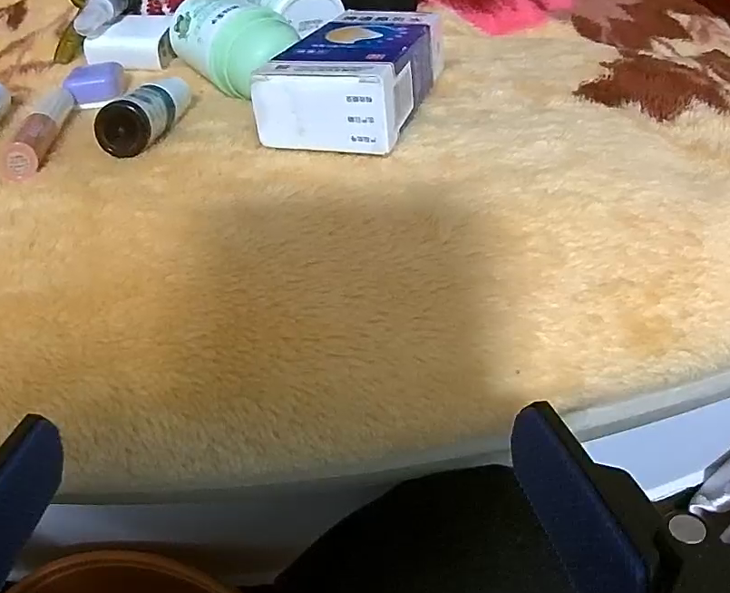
Prompt: How far into the scene is the green bottle at (233,46), counting from the camera (inches)?
Response: 9.5

Prompt: What's the straight distance from the pink tube at (35,134) over to the green bottle at (233,46) (inches)?
Response: 4.0

Prompt: In terms of distance to the camera, which is greater: the pink tube at (35,134) or the bed at (374,286)?
Response: pink tube

Prompt: What's the 3D distance the bed at (374,286) to the spot at pixel (337,42) (inches)?
Response: 4.5

Prompt: What is the distance between the dark vial at (142,116) and the white-and-blue box at (346,82), measured point to point (inches)?
Response: 3.1

Prompt: Is the spot at pixel (337,42) out past 10 in from the camera?
Response: No.

Prompt: Guess how far the dark vial at (142,116) is from the lens. I need it in inches.
Response: 7.6

Prompt: At what distance from the camera does the white-and-blue box at (346,82) appear (inches)?
Response: 7.1

